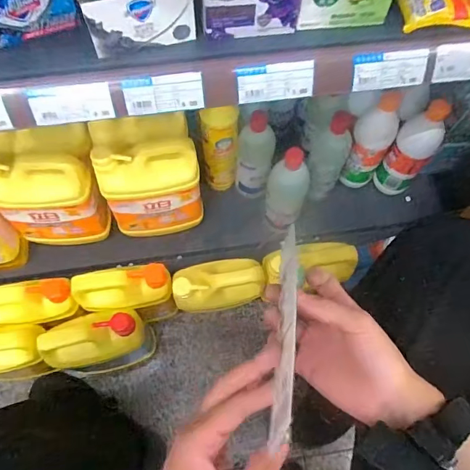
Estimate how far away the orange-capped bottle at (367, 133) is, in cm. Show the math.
Opposite edges: (386, 91), (358, 188)
Actual size ~ 17.1 cm
Size in the image = sqrt((386 - 358)**2 + (188 - 91)**2) = 101 px
Focal length ~ 430 px
Distance = focal length * actual size / size in the image = 430 * 17.1 / 101 = 72.8 cm
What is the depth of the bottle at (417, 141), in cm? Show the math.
Opposite edges: (446, 100), (381, 192)
Actual size ~ 19.1 cm
Size in the image = sqrt((446 - 381)**2 + (192 - 100)**2) = 113 px
Distance = focal length * actual size / size in the image = 430 * 19.1 / 113 = 72.7 cm
